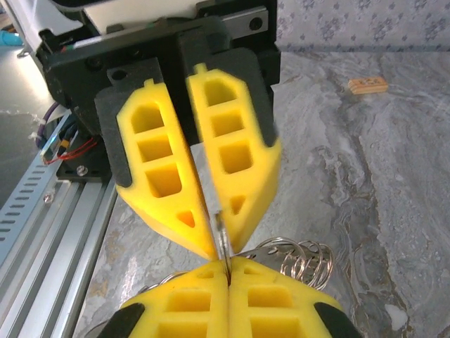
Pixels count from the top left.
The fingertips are 0.18 m off the table.
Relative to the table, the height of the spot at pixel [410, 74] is 0.00 m.
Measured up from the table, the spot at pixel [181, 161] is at 0.21 m.
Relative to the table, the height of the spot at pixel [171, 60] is 0.22 m.
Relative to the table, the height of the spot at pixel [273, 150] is 0.21 m.
